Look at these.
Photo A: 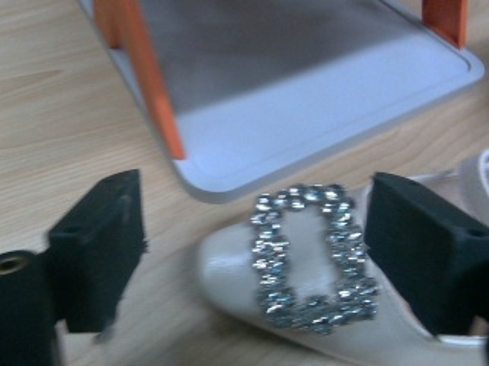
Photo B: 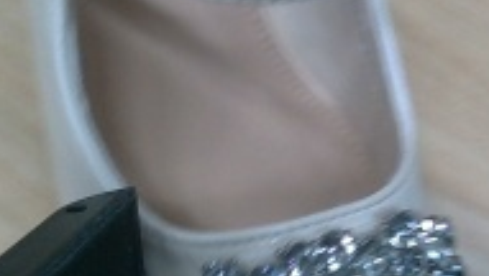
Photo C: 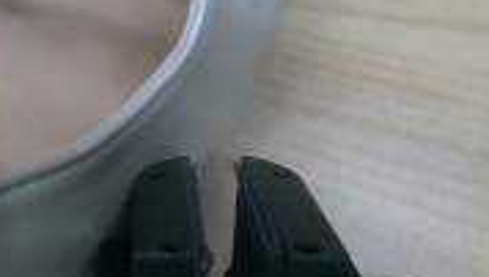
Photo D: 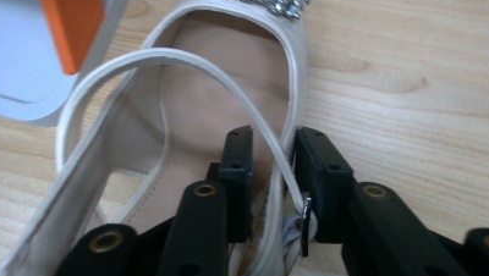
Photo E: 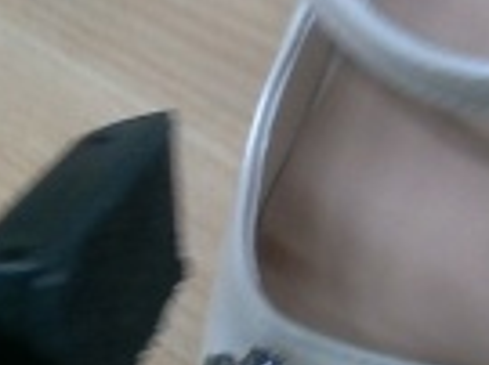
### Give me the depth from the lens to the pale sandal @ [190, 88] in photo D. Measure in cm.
13.5 cm.

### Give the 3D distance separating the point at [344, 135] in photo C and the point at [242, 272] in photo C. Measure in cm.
5.8 cm.

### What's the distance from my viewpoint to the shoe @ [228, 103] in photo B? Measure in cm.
15.8 cm.

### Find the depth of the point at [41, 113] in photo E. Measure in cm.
20.9 cm.

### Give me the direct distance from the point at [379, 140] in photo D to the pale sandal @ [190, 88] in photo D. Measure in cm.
10.4 cm.

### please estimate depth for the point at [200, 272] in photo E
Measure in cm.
17.7 cm.

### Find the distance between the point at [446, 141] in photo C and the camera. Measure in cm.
14.5 cm.

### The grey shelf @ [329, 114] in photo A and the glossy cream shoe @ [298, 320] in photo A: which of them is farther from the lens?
The grey shelf.

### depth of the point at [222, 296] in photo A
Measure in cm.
13.4 cm.

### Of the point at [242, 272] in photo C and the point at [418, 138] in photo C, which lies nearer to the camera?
The point at [242, 272] in photo C.

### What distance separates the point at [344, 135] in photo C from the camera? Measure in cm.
14.1 cm.

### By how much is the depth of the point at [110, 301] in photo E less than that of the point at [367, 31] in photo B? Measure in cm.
8.8 cm.

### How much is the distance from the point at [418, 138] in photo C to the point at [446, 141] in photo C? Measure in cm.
0.6 cm.

